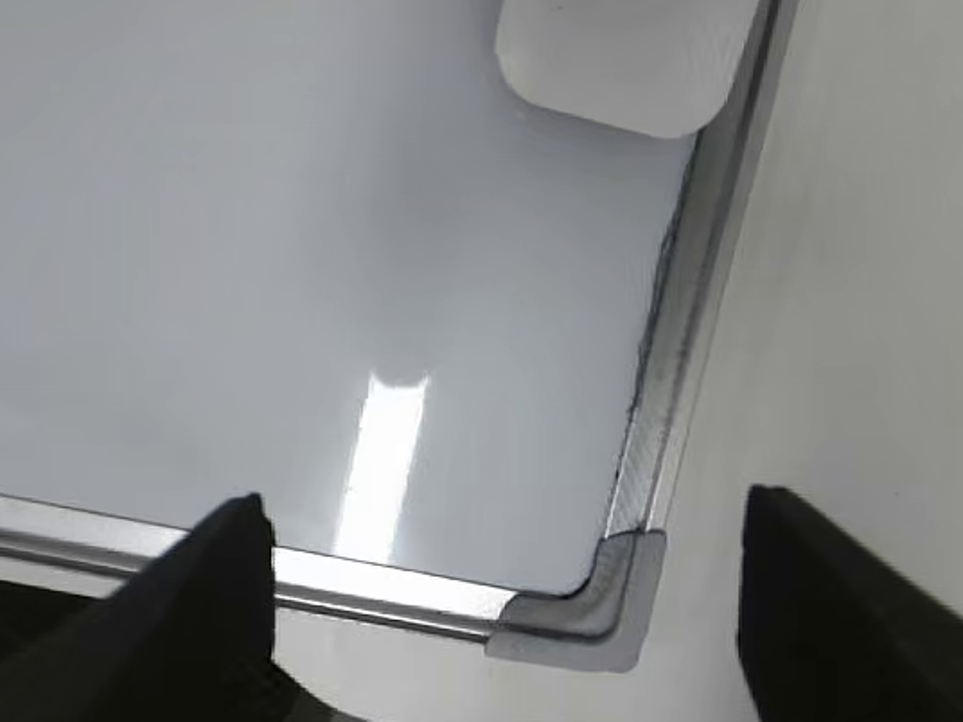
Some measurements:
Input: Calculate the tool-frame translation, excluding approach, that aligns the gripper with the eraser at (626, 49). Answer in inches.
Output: Move 1.4 in right and 2.1 in up.
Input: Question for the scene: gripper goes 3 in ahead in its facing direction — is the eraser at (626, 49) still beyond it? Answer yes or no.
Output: yes
